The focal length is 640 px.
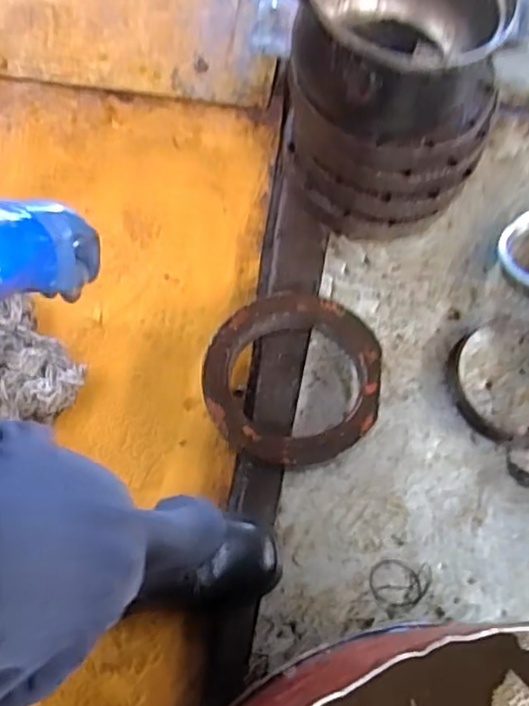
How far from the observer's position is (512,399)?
0.83 m

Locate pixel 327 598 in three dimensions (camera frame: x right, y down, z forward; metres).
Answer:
(0.070, 0.275, 0.695)

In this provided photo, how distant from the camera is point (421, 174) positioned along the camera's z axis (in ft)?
2.65

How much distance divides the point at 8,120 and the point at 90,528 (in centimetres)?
89.9

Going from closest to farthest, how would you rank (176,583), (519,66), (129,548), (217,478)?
(129,548), (176,583), (217,478), (519,66)

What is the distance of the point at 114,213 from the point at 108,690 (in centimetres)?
64.9

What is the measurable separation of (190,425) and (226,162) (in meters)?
0.42

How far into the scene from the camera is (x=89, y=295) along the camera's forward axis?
0.88 meters

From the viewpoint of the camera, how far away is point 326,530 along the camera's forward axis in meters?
0.72

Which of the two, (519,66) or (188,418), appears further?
(519,66)

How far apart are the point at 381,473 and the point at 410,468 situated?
0.120 feet

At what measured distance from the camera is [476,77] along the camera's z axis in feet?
2.63

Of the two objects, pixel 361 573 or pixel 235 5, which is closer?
pixel 361 573

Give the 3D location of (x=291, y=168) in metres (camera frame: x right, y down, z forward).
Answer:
(0.035, -0.251, 0.911)

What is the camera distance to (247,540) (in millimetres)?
680

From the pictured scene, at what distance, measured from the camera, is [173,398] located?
825mm

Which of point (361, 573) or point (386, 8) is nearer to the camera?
point (361, 573)

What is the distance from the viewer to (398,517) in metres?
0.74

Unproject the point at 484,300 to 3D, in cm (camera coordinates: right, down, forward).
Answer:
(29.4, -6.7, 88.2)

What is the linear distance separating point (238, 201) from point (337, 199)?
0.17m

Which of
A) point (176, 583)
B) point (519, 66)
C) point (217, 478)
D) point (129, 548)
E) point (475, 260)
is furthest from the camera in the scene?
point (519, 66)

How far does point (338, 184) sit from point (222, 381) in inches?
11.68

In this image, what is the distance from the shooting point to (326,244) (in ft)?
2.94
